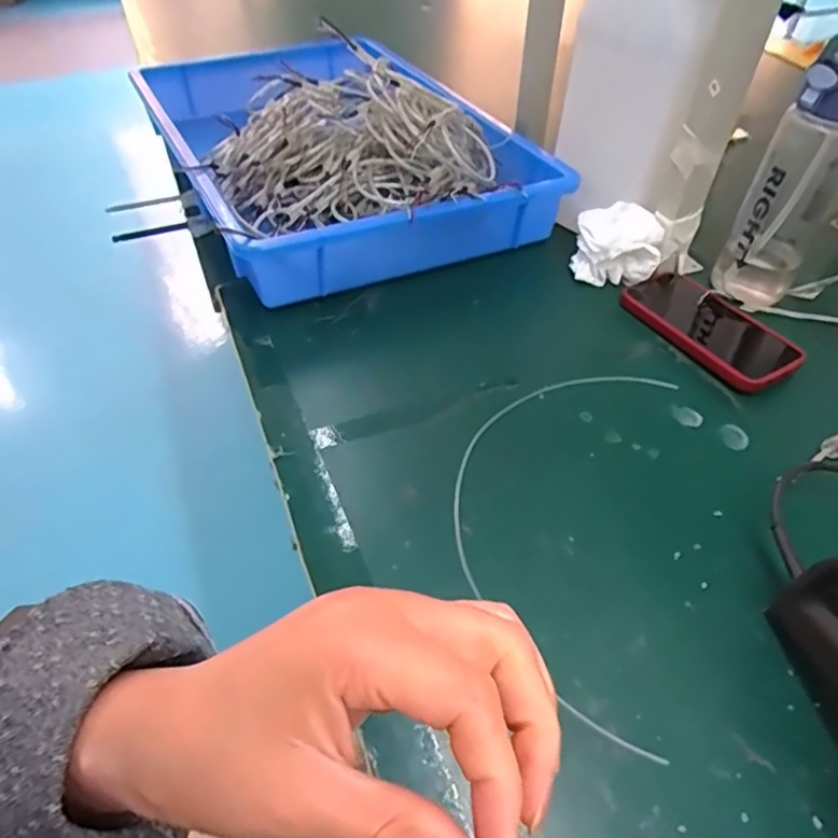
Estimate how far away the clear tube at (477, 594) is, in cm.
45.9
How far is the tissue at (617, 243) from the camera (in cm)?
64.4
